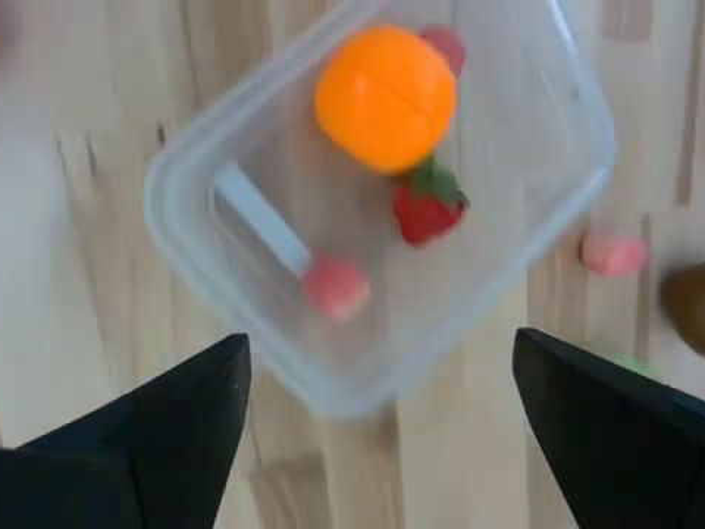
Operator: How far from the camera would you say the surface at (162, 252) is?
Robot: Approximately 19.2 centimeters.
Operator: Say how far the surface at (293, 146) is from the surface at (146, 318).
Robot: Best guess: 9.5 centimeters.
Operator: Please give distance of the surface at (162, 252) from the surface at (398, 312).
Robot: About 11.6 centimeters apart.
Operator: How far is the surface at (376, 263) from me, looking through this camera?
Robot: 23.0 centimeters, roughly.
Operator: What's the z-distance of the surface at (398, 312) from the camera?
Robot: Estimated at 24.1 centimeters.
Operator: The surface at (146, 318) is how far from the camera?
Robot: That's 19.3 centimeters.
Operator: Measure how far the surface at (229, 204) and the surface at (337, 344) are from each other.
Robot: Straight line: 8.4 centimeters.
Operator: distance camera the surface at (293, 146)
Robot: I'd say 20.5 centimeters.
